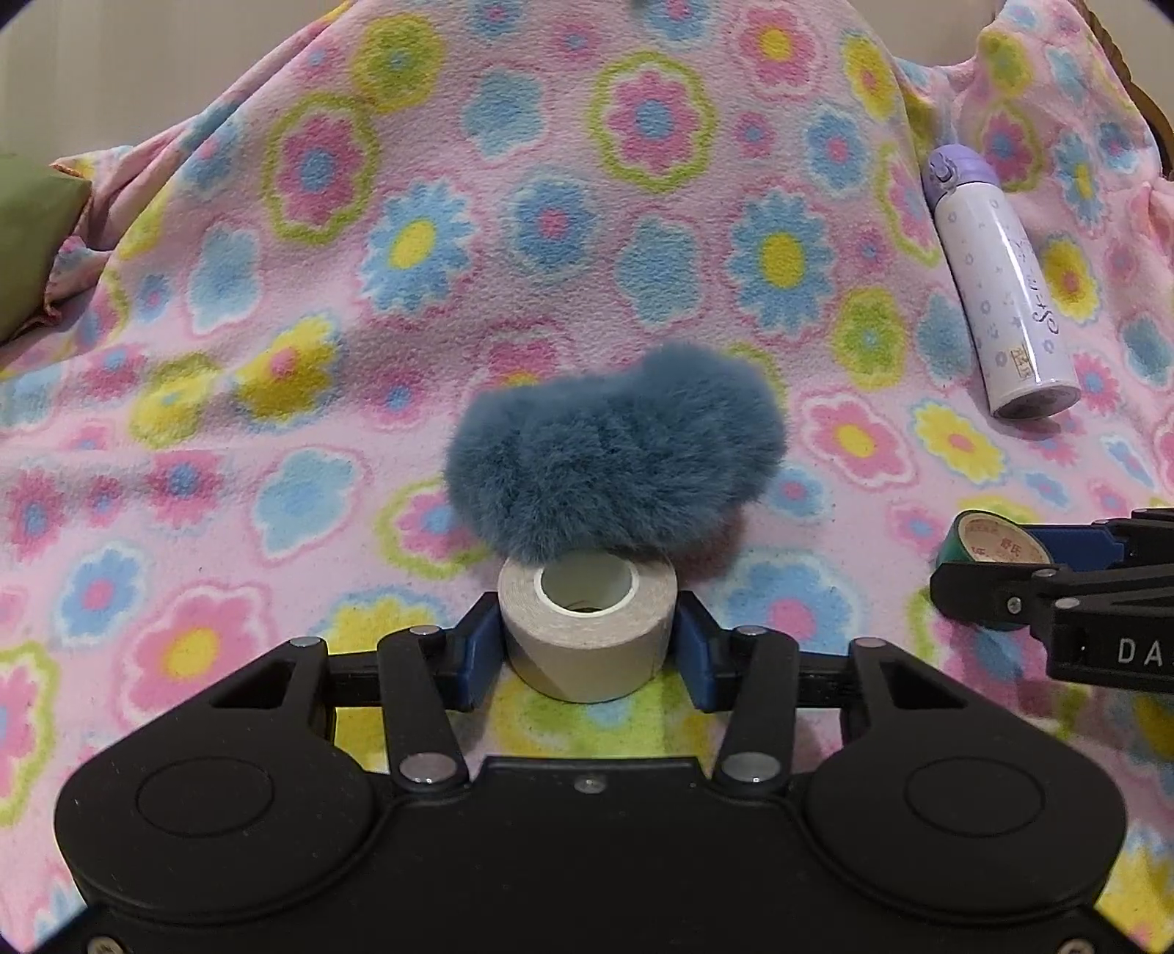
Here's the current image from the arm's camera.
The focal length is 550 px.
Let me know the length of the fluffy blue pom-pom. Use inches.
About 4.0 in, I think.

How far is the fluffy blue pom-pom at [613, 470] located from the beige tape roll at [584, 665]? Use inches.
My estimate is 1.9 in.

In the real world, how wide is the fluffy blue pom-pom? Use inches.
Approximately 2.1 in.

what depth is the beige tape roll at
Use inches.
Around 4.9 in.

What's nearer the camera in this picture, the flowered pink blanket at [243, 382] or the fluffy blue pom-pom?
I'd say the fluffy blue pom-pom.

